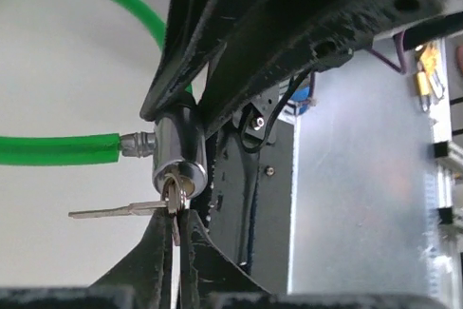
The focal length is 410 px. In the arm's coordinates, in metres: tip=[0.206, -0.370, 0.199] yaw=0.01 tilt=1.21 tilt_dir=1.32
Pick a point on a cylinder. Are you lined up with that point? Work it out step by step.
Cylinder: at (179, 153)
Going straight down, the gripper lands at: (33, 243)
Error right in the image ≈ 0.002 m
Error up in the image ≈ 0.025 m
Image right, in the arm's axes = (cos(yaw), sin(yaw)) = (cos(0.01), sin(0.01)) = (1.000, 0.010)
Image up, in the arm's axes = (-sin(yaw), cos(yaw)) = (-0.010, 1.000)
Move = error right * image right + error up * image up = 0.002 * (1.000, 0.010) + 0.025 * (-0.010, 1.000) = (0.002, 0.025) m
New position = tip + move = (0.206, -0.370) + (0.002, 0.025) = (0.208, -0.345) m
Length of the move = sqrt(0.002^2 + 0.025^2) = 0.025 m
Lined up (within 0.02 m)? 0.025 >= 0.02, so no
